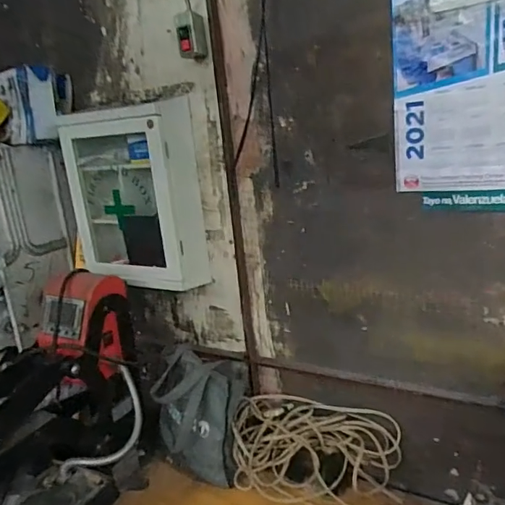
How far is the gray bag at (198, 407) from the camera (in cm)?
107.3
